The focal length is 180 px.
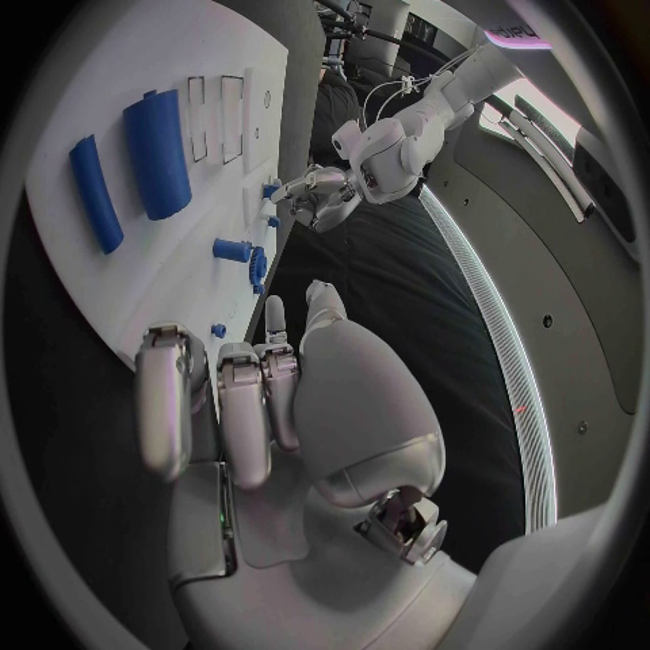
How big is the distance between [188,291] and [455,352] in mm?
1285

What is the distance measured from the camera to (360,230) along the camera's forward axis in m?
1.381

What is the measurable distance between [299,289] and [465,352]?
110.4cm

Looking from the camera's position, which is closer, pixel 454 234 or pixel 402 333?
pixel 402 333

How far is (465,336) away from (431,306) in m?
0.318

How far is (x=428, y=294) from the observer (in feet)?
3.839

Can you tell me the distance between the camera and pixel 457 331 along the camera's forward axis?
1055mm

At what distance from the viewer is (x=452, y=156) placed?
1.726 metres

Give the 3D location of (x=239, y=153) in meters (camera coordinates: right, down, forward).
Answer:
(-0.086, -0.146, 0.150)

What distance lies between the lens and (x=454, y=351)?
3.151 feet

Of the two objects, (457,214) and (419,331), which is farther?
(457,214)

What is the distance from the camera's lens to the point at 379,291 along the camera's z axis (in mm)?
1064

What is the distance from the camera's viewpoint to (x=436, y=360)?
902 millimetres

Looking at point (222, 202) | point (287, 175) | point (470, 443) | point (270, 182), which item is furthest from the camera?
point (470, 443)

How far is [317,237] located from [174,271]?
3.830ft

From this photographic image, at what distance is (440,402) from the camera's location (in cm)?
78.5

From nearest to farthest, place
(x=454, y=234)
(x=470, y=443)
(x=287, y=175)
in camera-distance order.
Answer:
(x=287, y=175) < (x=470, y=443) < (x=454, y=234)

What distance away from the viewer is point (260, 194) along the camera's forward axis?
265mm

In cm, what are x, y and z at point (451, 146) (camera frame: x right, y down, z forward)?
(190.5, -206.3, 174.1)

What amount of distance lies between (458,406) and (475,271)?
1.177 metres

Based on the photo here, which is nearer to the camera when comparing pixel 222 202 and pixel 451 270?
pixel 222 202

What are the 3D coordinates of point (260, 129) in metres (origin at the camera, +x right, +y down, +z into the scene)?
(-0.084, -0.220, 0.192)

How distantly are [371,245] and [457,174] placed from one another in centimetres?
182.7
